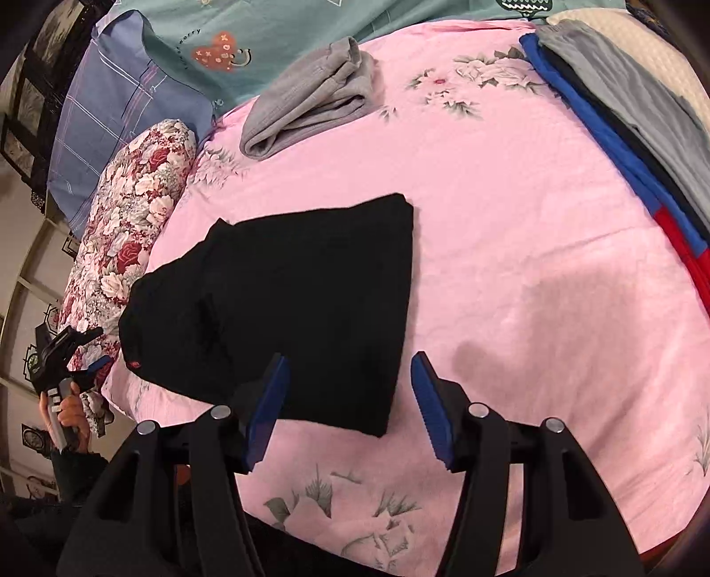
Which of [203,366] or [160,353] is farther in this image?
[160,353]

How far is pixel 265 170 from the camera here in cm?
39.8

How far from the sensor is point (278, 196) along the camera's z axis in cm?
34.6

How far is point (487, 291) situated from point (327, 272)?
5.13 inches

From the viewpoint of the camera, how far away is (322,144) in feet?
1.158

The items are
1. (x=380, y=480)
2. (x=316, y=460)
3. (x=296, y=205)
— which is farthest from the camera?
(x=296, y=205)

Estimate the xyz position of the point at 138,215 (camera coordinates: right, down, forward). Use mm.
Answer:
(-509, -178, 486)

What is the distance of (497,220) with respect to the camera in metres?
0.188

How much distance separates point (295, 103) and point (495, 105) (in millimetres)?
273

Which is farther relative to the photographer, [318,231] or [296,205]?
[296,205]

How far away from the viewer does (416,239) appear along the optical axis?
0.705 ft

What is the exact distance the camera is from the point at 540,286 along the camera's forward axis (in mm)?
150

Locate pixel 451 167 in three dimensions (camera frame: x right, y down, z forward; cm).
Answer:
(9.7, -12.0, 23.5)

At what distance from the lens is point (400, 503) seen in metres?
0.113

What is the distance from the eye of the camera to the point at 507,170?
20.4 centimetres

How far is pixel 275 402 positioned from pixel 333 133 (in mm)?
375

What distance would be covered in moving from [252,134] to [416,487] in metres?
0.471

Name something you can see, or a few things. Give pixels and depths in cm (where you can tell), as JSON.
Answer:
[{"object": "pink floral bedsheet", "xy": [510, 248], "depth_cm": 17.4}, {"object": "floral pillow", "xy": [129, 235], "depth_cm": 46.8}, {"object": "blue pillow", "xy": [111, 116]}]
